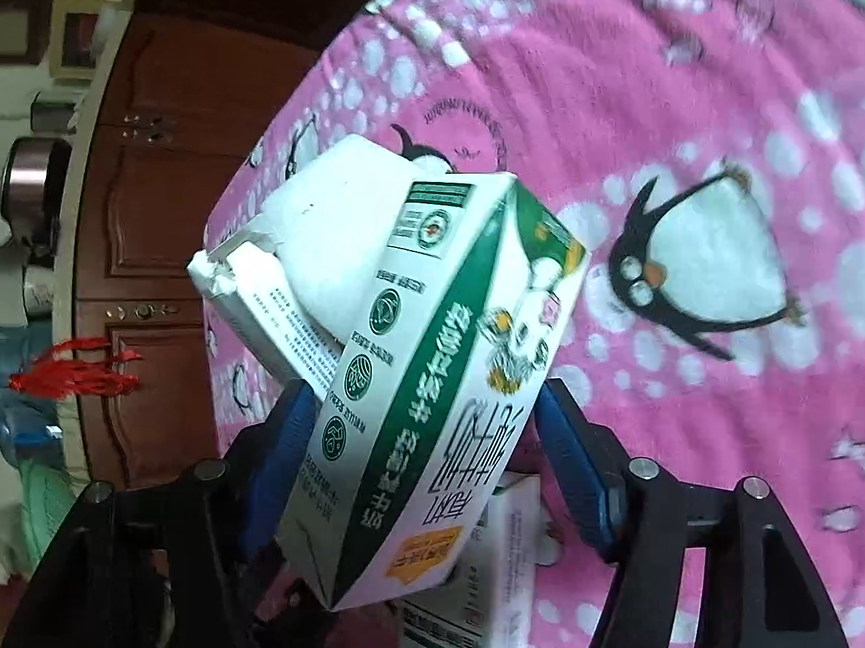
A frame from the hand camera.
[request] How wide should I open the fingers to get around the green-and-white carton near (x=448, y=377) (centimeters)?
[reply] roughly 4.8cm
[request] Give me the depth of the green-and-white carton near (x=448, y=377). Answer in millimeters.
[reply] roughly 86mm
